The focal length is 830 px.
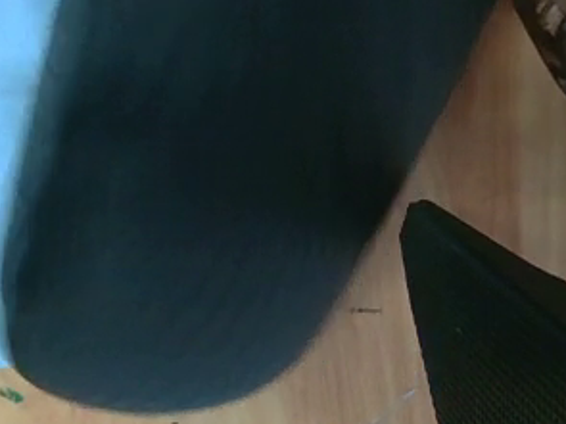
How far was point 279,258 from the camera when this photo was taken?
146mm

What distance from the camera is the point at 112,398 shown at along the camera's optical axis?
162 mm

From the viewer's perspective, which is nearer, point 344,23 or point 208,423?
point 344,23

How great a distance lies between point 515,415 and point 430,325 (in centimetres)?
3.6

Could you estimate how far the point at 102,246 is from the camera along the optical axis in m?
0.140

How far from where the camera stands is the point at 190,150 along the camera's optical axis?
132mm

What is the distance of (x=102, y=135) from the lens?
13.1 cm

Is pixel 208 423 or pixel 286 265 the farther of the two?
pixel 208 423

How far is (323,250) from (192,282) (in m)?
0.024

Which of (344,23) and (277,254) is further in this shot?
(277,254)

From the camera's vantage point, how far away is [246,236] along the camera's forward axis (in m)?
0.143

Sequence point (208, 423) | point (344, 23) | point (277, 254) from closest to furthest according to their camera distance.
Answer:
point (344, 23)
point (277, 254)
point (208, 423)

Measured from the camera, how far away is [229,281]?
0.147 m

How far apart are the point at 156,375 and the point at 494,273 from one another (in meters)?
0.072

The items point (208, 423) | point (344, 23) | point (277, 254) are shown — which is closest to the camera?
point (344, 23)

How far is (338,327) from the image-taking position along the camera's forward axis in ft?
0.600

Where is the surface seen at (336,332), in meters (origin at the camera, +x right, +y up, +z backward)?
(0.011, -0.025, -0.184)

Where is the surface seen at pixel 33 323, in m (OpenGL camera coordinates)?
(-0.045, -0.020, -0.148)

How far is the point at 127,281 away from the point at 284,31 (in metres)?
0.052

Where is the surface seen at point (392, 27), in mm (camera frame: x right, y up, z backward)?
(17, 28, -127)

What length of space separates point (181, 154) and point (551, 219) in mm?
77

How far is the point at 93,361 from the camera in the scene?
154 mm

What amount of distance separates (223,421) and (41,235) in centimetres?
7.8
